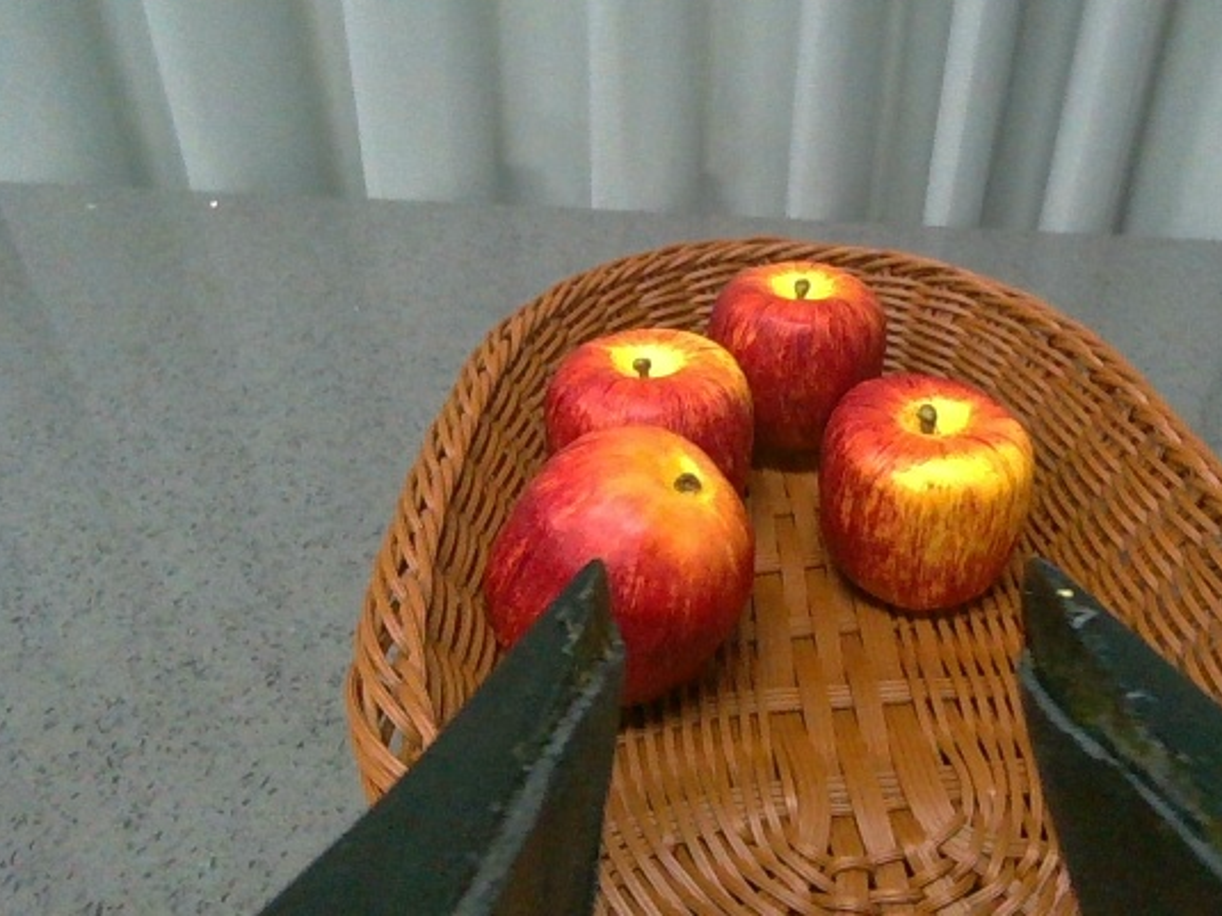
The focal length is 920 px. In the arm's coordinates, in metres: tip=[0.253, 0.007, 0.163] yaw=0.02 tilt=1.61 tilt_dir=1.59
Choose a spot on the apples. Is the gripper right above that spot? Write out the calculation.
Apples: pixel (923, 487)
Where the gripper would land: below the picture
Offset right in the picture ≈ 0.056 m
Offset up in the picture ≈ 0.145 m
Picture right, in the arm's axes = (cos(yaw), sin(yaw)) = (cos(0.02), sin(0.02)) = (1.000, 0.020)
Picture up, in the arm's axes = (-sin(yaw), cos(yaw)) = (-0.020, 1.000)
Move = offset right · picture right + offset up · picture up = 0.056 · (1.000, 0.020) + 0.145 · (-0.020, 1.000) = (0.053, 0.146) m
Goal = tip + move = (0.253, 0.007) + (0.053, 0.146) = (0.306, 0.153) m
Length of the move = √(0.053² + 0.146²) = 0.155 m
Lined up (within 0.02 m)? 0.155 ≥ 0.02, so no
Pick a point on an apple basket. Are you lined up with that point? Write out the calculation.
Apple basket: pixel (1175, 503)
Where the gripper would land: below the picture
Offset right in the picture ≈ 0.137 m
Offset up in the picture ≈ 0.151 m
Picture right, in the arm's axes = (cos(yaw), sin(yaw)) = (cos(0.02), sin(0.02)) = (1.000, 0.020)
Picture up, in the arm's axes = (-sin(yaw), cos(yaw)) = (-0.020, 1.000)
Move = offset right · picture right + offset up · picture up = 0.137 · (1.000, 0.020) + 0.151 · (-0.020, 1.000) = (0.134, 0.154) m
Goal = tip + move = (0.253, 0.007) + (0.134, 0.154) = (0.387, 0.161) m
Length of the move = √(0.134² + 0.154²) = 0.204 m
Lined up (within 0.02 m)? 0.204 ≥ 0.02, so no
